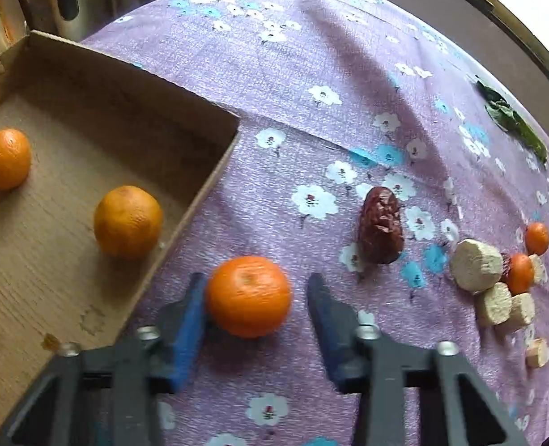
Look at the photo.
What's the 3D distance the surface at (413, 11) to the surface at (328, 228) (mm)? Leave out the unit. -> 1140
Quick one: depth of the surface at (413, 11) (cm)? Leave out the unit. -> 74.0
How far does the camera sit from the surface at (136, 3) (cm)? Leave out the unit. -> 85.2
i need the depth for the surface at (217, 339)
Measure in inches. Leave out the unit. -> 4.7
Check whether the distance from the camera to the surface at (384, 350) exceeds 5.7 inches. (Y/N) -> N.
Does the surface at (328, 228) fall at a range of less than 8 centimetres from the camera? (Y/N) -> N.
